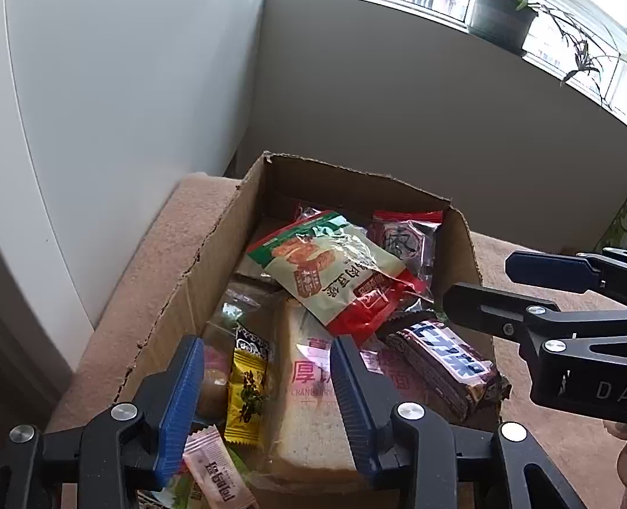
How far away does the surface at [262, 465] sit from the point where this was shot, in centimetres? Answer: I'd say 14.0 cm.
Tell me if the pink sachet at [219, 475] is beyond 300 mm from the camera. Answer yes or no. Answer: no
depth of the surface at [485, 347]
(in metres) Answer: That's 0.185 m.
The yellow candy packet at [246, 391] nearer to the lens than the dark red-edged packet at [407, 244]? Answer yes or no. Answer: yes
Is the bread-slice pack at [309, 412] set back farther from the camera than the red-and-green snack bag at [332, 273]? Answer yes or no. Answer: no
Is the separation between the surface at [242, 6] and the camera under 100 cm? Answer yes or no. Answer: yes
